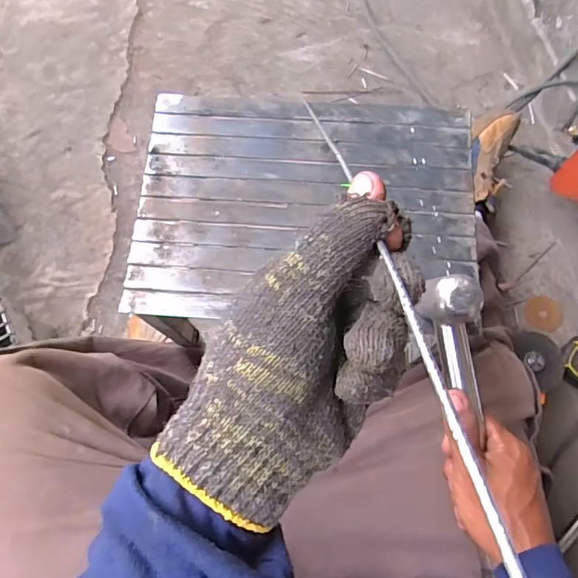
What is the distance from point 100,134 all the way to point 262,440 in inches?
38.54

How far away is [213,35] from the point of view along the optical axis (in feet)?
3.50

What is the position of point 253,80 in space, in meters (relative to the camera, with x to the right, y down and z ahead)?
(-0.075, -0.448, 1.027)

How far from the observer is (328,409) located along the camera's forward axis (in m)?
0.21

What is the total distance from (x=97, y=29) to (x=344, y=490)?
1125 millimetres

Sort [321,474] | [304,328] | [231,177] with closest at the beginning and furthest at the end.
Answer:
[304,328], [321,474], [231,177]

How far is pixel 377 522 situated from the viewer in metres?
0.40

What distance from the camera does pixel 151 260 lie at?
0.48 meters

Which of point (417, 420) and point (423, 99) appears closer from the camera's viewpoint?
point (417, 420)

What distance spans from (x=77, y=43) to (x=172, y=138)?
0.75m

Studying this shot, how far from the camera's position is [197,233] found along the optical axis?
1.620 feet

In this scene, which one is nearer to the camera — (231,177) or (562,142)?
(231,177)

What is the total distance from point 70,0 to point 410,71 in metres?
0.80

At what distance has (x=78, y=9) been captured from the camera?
110.8 centimetres

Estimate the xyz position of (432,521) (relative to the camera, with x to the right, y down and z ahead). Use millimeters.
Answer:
(124, 201, 415)

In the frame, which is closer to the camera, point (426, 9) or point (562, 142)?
point (562, 142)

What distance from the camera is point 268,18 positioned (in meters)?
1.06

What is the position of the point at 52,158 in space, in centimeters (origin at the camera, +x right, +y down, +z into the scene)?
(-49.1, -27.1, 99.5)

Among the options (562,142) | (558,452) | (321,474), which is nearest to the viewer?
(321,474)

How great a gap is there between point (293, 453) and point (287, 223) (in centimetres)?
32.3

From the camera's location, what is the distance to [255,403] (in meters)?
0.19

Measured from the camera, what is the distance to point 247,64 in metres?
1.04

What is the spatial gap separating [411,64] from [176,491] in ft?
3.44
